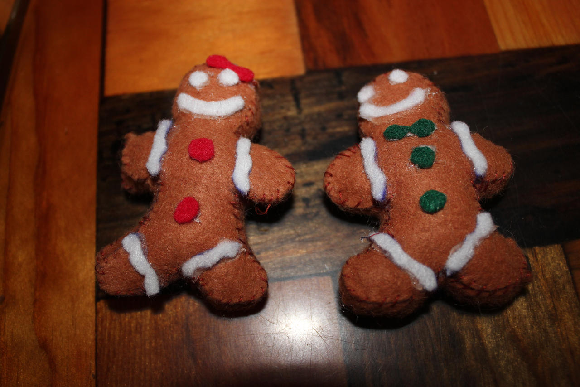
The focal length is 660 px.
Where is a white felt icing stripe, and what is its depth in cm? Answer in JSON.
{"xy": [393, 107], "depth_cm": 28.3}
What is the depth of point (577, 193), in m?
0.299
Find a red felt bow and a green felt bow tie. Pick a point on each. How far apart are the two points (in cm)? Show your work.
Red felt bow: at (230, 65), depth ≈ 29.5 cm
Green felt bow tie: at (413, 128), depth ≈ 27.2 cm
Gap in the image plane ≈ 8.3 cm
Depth gap = 29.5 − 27.2 = 2.3 cm
Straight-line distance = √(gap in the image plane² + depth gap²) = √(8.3² + 2.3²) = 8.6 cm
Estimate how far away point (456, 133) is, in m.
0.276
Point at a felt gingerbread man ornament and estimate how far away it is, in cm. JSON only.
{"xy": [198, 192], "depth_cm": 26.8}
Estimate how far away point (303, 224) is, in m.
0.302
